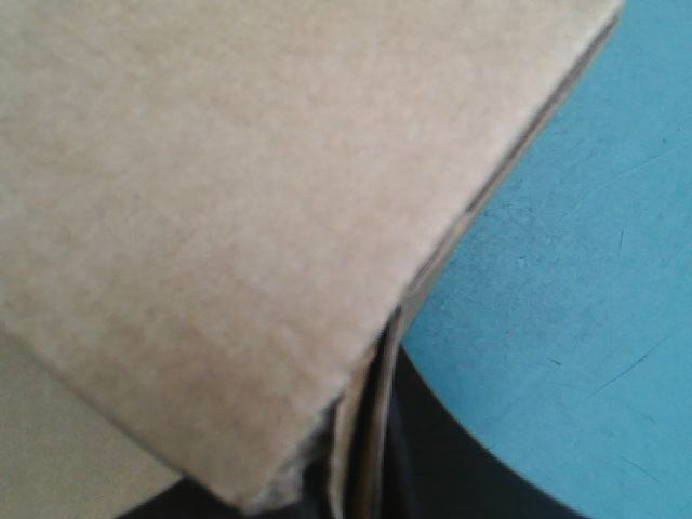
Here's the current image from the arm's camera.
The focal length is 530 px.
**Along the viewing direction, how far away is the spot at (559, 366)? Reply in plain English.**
The camera is separated from the spot at (559, 366) by 24.8 centimeters.

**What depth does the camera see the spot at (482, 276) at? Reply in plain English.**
In camera coordinates, the spot at (482, 276) has a depth of 25.8 centimeters.

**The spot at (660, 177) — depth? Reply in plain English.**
Measured from the camera, the spot at (660, 177) is 26.0 centimeters away.

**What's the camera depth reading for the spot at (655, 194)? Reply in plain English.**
The distance from the camera to the spot at (655, 194) is 25.9 centimeters.

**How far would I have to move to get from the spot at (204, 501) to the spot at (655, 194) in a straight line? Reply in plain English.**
The 3D distance between the spot at (204, 501) and the spot at (655, 194) comes to 26.2 centimeters.

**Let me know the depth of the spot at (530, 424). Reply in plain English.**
The spot at (530, 424) lies at roughly 24.5 centimeters from the camera.

